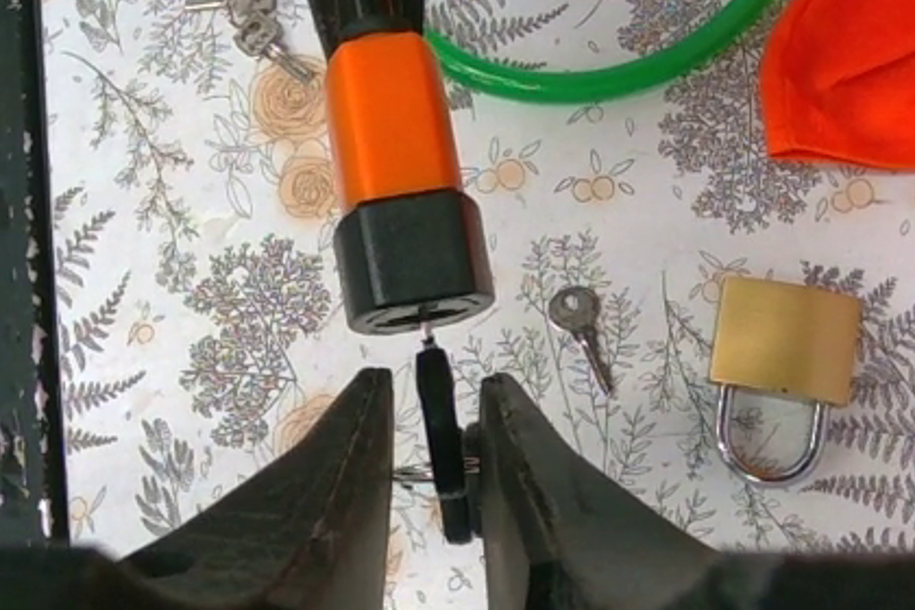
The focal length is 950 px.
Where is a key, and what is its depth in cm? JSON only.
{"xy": [576, 301], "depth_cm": 36.0}
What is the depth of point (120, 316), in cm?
38.7
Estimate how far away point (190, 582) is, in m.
0.070
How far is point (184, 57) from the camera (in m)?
0.413
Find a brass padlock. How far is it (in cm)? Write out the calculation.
Location: (787, 332)
Opposite edges: (763, 485), (794, 283)
Span in pixels = sqrt((794 - 763)**2 + (485 - 283)**2) = 204 px
True span ~ 7.2 cm
Distance = focal length * true span / span in pixels = 950 * 7.2 / 204 = 33.5 cm
